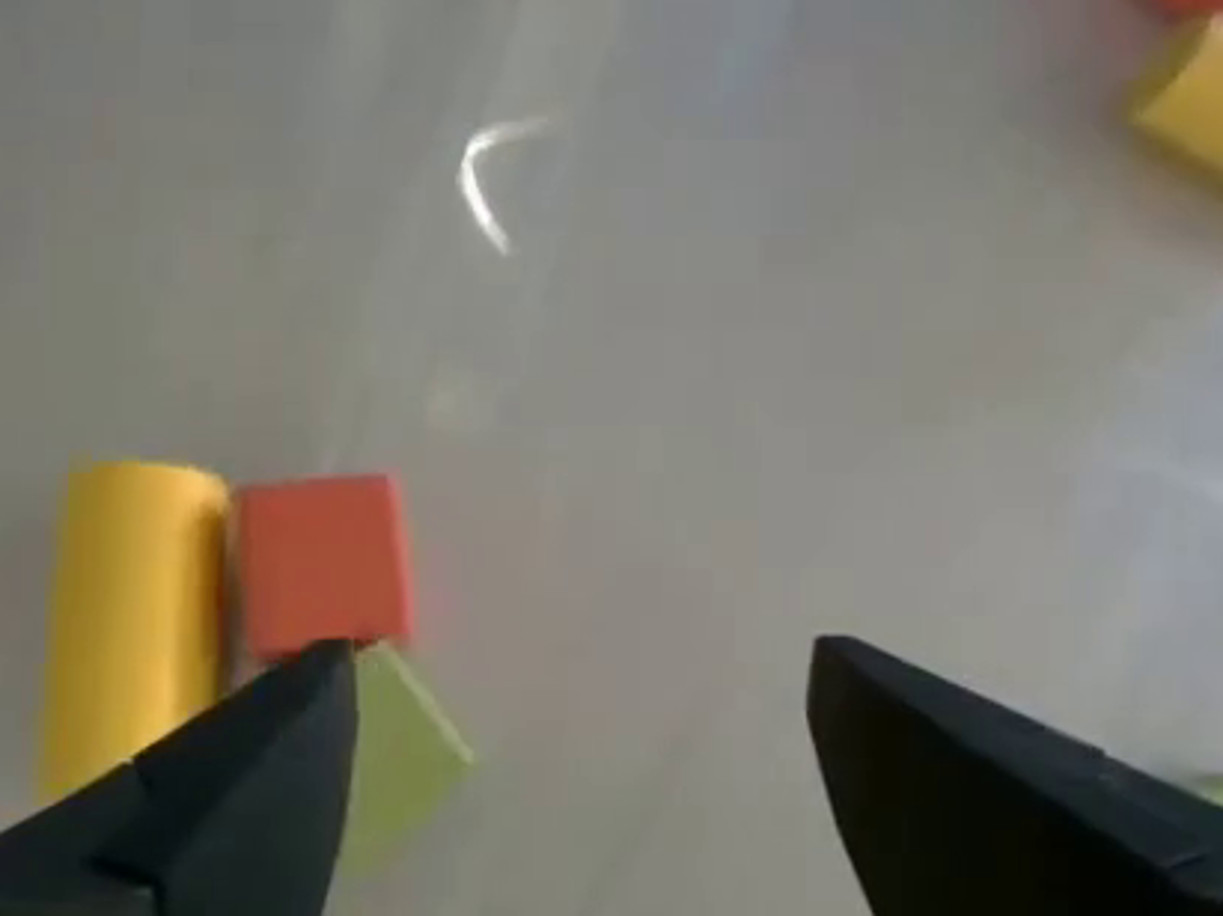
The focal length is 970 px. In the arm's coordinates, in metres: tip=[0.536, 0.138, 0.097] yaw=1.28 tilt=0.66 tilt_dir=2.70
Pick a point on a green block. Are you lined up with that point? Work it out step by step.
Green block: at (406, 742)
Spot straight below the gripper: (520, 741)
Error right in the picture ≈ -0.023 m
Error up in the picture ≈ -0.003 m
Picture right, in the arm's axes = (cos(yaw), sin(yaw)) = (cos(1.28), sin(1.28)) = (0.287, 0.958)
Picture up, in the arm's axes = (-sin(yaw), cos(yaw)) = (-0.958, 0.287)
Move = error right × picture right + error up × picture up = -0.023 × (0.287, 0.958) + (-0.003) × (-0.958, 0.287) = (-0.004, -0.023) m
New position = tip + move = (0.536, 0.138) + (-0.004, -0.023) = (0.532, 0.115) m
Length of the move = √((-0.004)² + (-0.023)²) = 0.023 m
Lined up (within 0.02 m)? 0.023 ≥ 0.02, so no
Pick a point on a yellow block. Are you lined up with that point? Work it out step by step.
Yellow block: at (135, 629)
Spot straight below the gripper: (520, 741)
Error right in the picture ≈ -0.068 m
Error up in the picture ≈ 0.015 m
Picture right, in the arm's axes = (cos(yaw), sin(yaw)) = (cos(1.28), sin(1.28)) = (0.287, 0.958)
Picture up, in the arm's axes = (-sin(yaw), cos(yaw)) = (-0.958, 0.287)
Move = error right × picture right + error up × picture up = -0.068 × (0.287, 0.958) + 0.015 × (-0.958, 0.287) = (-0.034, -0.061) m
New position = tip + move = (0.536, 0.138) + (-0.034, -0.061) = (0.502, 0.077) m
Length of the move = √((-0.034)² + (-0.061)²) = 0.070 m
Lined up (within 0.02 m)? 0.070 ≥ 0.02, so no
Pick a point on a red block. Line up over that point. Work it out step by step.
Red block: at (319, 560)
Spot straight below the gripper: (520, 741)
Error right in the picture ≈ -0.038 m
Error up in the picture ≈ 0.027 m
Picture right, in the arm's axes = (cos(yaw), sin(yaw)) = (cos(1.28), sin(1.28)) = (0.287, 0.958)
Picture up, in the arm's axes = (-sin(yaw), cos(yaw)) = (-0.958, 0.287)
Move = error right × picture right + error up × picture up = -0.038 × (0.287, 0.958) + 0.027 × (-0.958, 0.287) = (-0.037, -0.029) m
New position = tip + move = (0.536, 0.138) + (-0.037, -0.029) = (0.499, 0.109) m
Length of the move = √((-0.037)² + (-0.029)²) = 0.047 m
Lined up before moving (within 0.02 m)? 0.047 ≥ 0.02, so no
